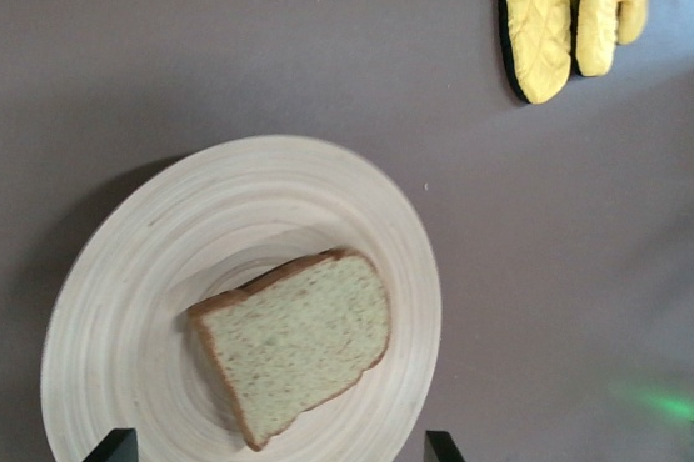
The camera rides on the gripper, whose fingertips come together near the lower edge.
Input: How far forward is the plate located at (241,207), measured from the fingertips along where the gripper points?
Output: 16.9 cm
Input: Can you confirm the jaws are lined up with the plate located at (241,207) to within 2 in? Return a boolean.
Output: False
